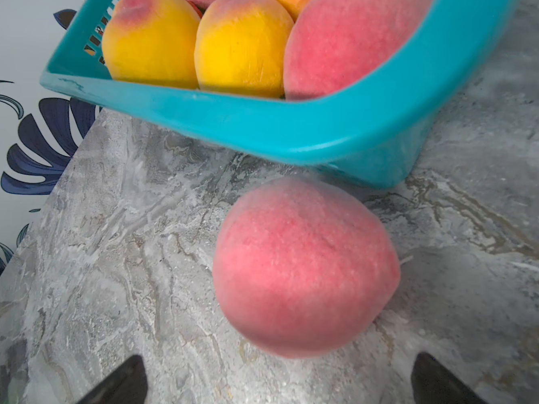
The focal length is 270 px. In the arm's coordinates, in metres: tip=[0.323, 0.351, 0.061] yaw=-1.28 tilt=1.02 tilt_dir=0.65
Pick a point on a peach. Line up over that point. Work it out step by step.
Peach: at (308, 270)
Spot straight below the gripper: (334, 367)
Offset right in the image ≈ 0.017 m, after correcting for the viewing angle (in raw pixels, the point is left of the landing spot)
Offset up in the image ≈ 0.027 m
Image right, in the arm's axes = (cos(yaw), sin(yaw)) = (cos(-1.28), sin(-1.28)) = (0.287, -0.958)
Image up, in the arm's axes = (-sin(yaw), cos(yaw)) = (0.958, 0.287)
Move = offset right * image right + offset up * image up = 0.017 * (0.287, -0.958) + 0.027 * (0.958, 0.287) = (0.031, -0.009) m
Target = tip + move = (0.323, 0.351) + (0.031, -0.009) = (0.354, 0.342) m
Length of the move = sqrt(0.031^2 + (-0.009)^2) = 0.032 m
Already lined up (within 0.02 m)? 0.032 >= 0.02, so no
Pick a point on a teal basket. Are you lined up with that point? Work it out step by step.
Teal basket: at (356, 133)
Spot straight below the gripper: (334, 367)
Offset right in the image ≈ 0.045 m
Offset up in the image ≈ 0.039 m
Image right, in the arm's axes = (cos(yaw), sin(yaw)) = (cos(-1.28), sin(-1.28)) = (0.287, -0.958)
Image up, in the arm's axes = (-sin(yaw), cos(yaw)) = (0.958, 0.287)
Move = offset right * image right + offset up * image up = 0.045 * (0.287, -0.958) + 0.039 * (0.958, 0.287) = (0.050, -0.032) m
Target = tip + move = (0.323, 0.351) + (0.050, -0.032) = (0.373, 0.319) m
Length of the move = sqrt(0.050^2 + (-0.032)^2) = 0.059 m
Lined up (within 0.02 m)? 0.059 >= 0.02, so no
